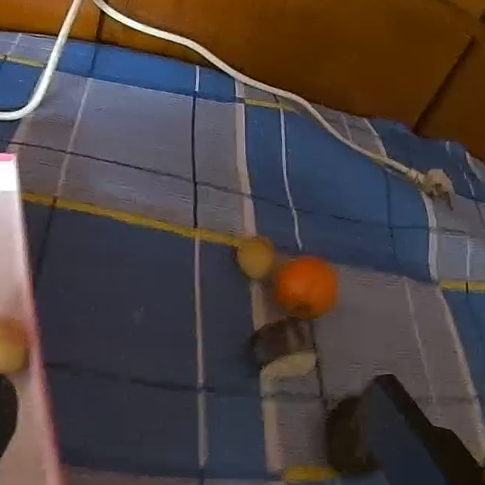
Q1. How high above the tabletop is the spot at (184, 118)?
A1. around 0.000 m

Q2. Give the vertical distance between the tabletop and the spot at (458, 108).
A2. around 0.050 m

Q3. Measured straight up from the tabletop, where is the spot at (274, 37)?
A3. around 0.046 m

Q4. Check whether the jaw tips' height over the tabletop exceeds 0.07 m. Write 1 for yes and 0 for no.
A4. 1

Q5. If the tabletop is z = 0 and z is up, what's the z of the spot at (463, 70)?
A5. around 0.096 m

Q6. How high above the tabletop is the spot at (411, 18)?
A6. around 0.122 m

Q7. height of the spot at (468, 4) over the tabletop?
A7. around 0.168 m

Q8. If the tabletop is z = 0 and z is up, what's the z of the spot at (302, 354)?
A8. around 0.025 m

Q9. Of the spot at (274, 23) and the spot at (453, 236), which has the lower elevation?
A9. the spot at (453, 236)

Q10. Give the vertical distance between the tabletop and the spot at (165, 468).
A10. around 0.000 m

